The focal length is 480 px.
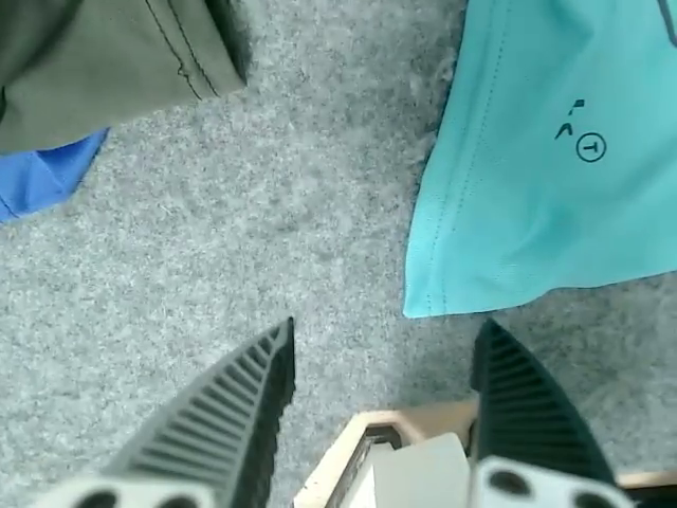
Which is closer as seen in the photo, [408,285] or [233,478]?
[233,478]

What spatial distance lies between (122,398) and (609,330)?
0.679 ft

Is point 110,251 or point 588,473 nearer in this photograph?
point 588,473

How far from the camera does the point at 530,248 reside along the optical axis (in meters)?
0.183

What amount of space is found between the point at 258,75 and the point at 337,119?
0.105 ft

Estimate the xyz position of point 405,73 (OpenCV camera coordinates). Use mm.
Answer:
(27, -63, 171)

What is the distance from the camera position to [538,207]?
0.179 meters

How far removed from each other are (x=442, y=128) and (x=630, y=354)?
12.9 cm

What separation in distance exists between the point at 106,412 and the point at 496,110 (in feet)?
0.645

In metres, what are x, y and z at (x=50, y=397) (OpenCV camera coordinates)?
(-0.119, 0.062, 0.206)

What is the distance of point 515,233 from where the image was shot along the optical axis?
18.1 cm

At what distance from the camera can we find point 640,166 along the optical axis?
0.575 ft

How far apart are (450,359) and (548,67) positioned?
0.118 metres

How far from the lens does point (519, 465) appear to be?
76mm

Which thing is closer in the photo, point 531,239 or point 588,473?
point 588,473

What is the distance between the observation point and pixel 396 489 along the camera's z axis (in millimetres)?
186

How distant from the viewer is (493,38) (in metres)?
0.159

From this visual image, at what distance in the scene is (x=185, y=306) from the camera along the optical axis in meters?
0.195

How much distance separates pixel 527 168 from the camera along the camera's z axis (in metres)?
0.175

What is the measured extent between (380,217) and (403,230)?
1.1cm

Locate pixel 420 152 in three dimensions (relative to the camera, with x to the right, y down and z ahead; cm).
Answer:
(3.5, -3.8, 18.3)
